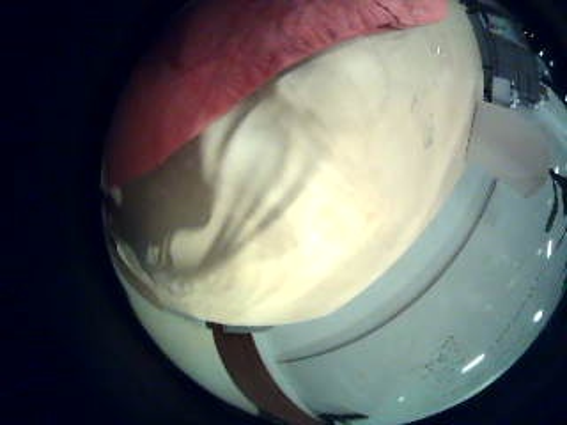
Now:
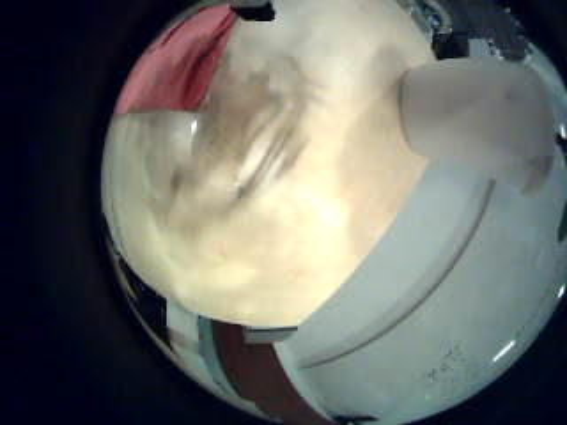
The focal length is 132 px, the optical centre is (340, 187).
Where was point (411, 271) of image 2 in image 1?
[414, 266]
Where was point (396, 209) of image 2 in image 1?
[444, 199]
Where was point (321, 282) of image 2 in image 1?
[388, 260]
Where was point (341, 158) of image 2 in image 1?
[455, 146]
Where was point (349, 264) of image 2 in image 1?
[409, 243]
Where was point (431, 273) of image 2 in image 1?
[431, 269]
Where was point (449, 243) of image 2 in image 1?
[448, 244]
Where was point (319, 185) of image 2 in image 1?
[445, 161]
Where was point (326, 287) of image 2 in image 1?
[383, 268]
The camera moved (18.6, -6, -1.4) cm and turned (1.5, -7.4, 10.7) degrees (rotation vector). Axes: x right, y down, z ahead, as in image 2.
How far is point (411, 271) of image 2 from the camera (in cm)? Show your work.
In image 1: (414, 266)
Lens distortion: too large to triangulate
Depth: about 51.5 cm
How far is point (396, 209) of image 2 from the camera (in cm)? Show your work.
In image 1: (444, 199)
Lens distortion: too large to triangulate
Depth: about 25.7 cm
